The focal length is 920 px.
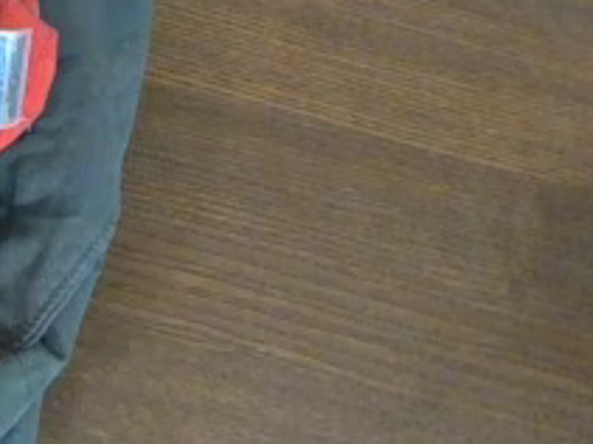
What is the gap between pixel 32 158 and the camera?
1.048 ft

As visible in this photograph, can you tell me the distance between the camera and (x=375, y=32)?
0.409 m

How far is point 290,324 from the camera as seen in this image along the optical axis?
1.285 feet

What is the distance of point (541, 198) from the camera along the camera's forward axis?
41.6 cm

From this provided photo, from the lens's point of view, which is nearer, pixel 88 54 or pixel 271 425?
pixel 88 54

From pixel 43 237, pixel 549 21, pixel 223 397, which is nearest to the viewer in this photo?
pixel 43 237

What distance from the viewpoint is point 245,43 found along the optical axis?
398 mm

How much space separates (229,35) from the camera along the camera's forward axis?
39.7cm

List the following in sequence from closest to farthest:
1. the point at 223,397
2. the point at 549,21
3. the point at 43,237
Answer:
1. the point at 43,237
2. the point at 223,397
3. the point at 549,21

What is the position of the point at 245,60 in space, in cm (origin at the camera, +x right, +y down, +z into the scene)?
(-2.3, -7.1, 39.8)

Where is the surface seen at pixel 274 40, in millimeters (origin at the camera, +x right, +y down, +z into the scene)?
(-11, -80, 400)

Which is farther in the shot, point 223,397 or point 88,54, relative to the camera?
point 223,397

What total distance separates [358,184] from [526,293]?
0.283ft

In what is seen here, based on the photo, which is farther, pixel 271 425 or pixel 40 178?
pixel 271 425

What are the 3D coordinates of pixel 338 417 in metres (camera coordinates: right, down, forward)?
(0.016, 0.081, 0.392)

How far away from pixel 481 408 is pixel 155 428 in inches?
5.41

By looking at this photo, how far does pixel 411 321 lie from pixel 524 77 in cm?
12.1

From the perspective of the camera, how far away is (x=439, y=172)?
0.409m

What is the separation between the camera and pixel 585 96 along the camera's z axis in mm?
424

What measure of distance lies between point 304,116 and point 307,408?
124 millimetres

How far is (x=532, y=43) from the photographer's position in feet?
1.383

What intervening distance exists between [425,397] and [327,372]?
0.141 feet

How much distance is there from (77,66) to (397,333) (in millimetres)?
176
